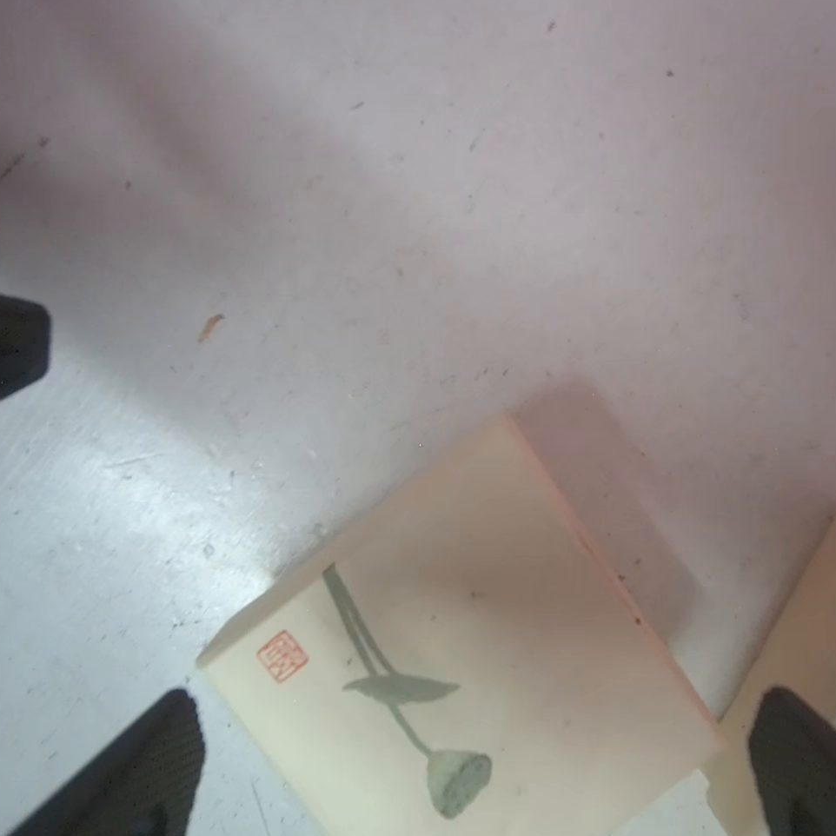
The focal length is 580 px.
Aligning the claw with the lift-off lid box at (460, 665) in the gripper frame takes 0.5 centimeters to the left and 2.4 centimeters down.
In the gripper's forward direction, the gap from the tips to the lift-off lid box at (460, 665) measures 3.1 centimeters.
